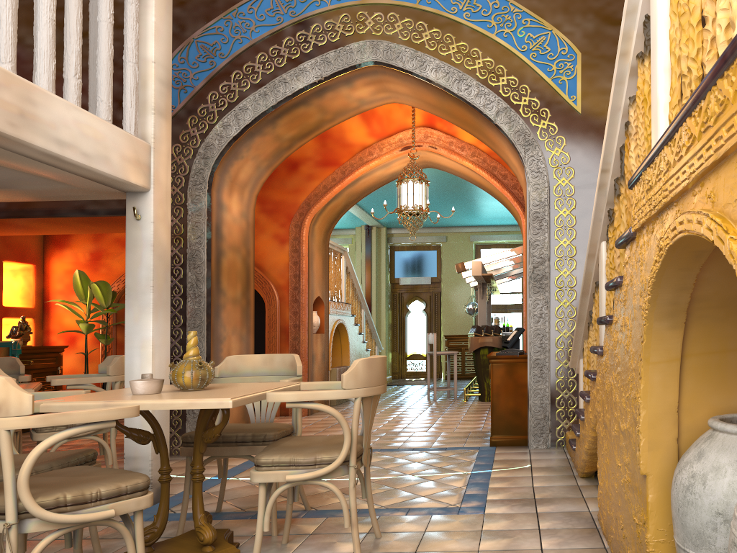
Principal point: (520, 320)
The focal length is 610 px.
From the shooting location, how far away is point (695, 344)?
254 cm

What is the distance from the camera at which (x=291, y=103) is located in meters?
7.06

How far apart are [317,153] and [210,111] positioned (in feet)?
10.6

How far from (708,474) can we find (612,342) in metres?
1.36

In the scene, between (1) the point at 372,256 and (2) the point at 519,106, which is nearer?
(2) the point at 519,106

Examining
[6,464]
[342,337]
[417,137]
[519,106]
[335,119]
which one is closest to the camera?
[6,464]

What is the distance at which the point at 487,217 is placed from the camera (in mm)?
16670

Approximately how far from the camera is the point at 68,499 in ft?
8.32

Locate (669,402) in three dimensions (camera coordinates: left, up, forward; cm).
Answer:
(-65, -35, 258)

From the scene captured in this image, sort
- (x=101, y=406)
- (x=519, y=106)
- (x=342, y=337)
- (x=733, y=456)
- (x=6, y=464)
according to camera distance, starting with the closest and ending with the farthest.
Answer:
(x=733, y=456)
(x=6, y=464)
(x=101, y=406)
(x=519, y=106)
(x=342, y=337)

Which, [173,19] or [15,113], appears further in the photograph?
[173,19]

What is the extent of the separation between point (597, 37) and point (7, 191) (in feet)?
18.9

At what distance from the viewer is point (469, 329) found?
17900 mm

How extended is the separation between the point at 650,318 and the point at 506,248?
15788 mm

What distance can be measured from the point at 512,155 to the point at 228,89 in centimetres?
333

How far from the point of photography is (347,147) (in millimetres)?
10161

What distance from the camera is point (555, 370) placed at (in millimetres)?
6916

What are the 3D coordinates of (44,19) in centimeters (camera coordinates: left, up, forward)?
(296, 187, 381)

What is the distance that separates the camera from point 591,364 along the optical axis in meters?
5.05

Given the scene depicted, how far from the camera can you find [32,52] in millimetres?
6998

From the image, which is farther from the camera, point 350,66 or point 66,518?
point 350,66

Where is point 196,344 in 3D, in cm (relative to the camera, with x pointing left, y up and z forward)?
(182, -14, 348)

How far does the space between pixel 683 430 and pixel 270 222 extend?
919 cm
